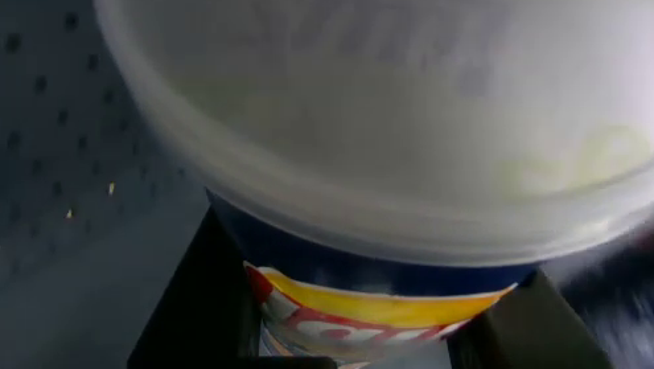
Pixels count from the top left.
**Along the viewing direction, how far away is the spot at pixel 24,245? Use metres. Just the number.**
0.282

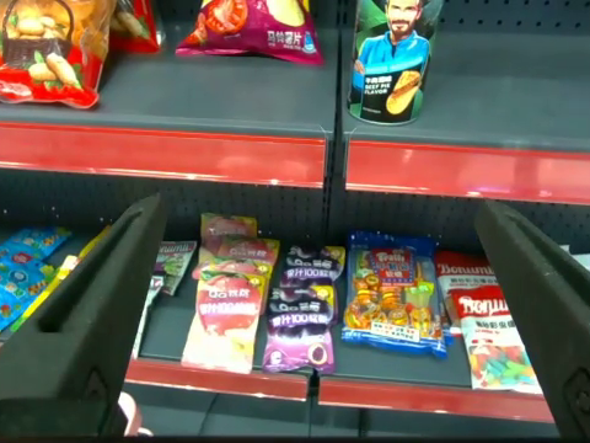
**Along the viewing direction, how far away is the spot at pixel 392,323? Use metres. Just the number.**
0.632

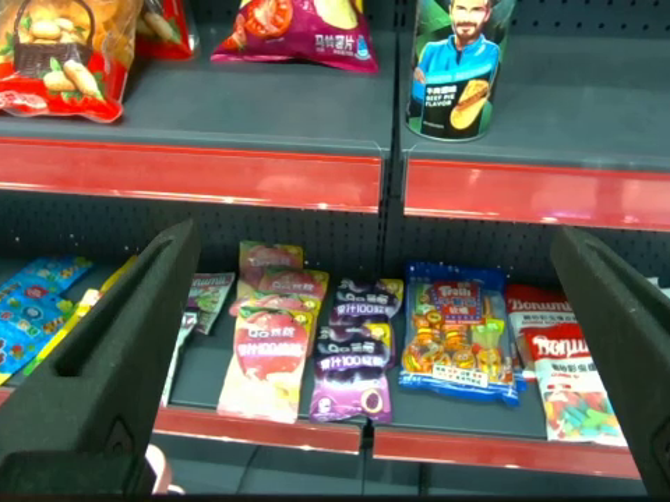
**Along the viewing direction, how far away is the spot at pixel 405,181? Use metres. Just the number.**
0.332

